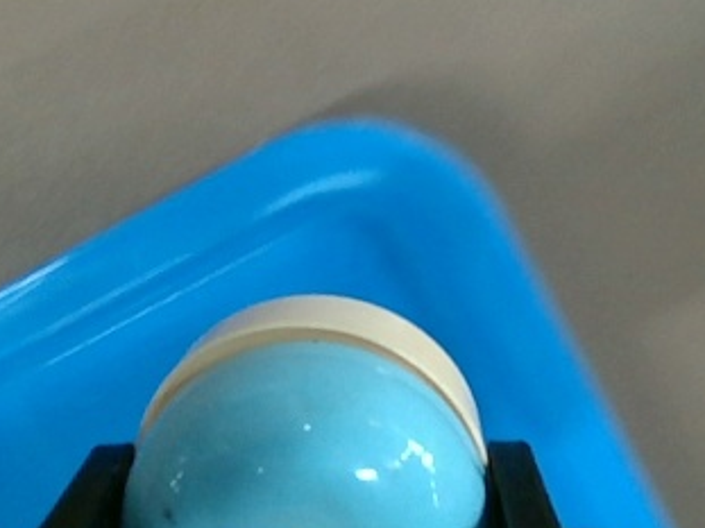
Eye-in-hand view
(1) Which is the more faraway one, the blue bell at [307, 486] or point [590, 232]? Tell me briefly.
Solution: Comparing point [590, 232] and the blue bell at [307, 486], the more distant object is point [590, 232].
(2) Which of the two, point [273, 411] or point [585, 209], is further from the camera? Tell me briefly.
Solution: Seen from the camera, of point [273, 411] and point [585, 209] the further one is point [585, 209].
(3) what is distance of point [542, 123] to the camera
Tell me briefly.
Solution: Measured from the camera, point [542, 123] is 21.4 centimeters away.
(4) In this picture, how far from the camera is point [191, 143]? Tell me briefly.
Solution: From the viewpoint of this photo, point [191, 143] is 21.7 centimeters away.
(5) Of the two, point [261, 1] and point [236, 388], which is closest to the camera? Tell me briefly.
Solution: Checking point [261, 1] against point [236, 388], the one with less depth is point [236, 388].
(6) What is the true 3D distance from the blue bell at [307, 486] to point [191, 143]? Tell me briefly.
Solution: The real-world distance between the blue bell at [307, 486] and point [191, 143] is approximately 11.5 centimeters.
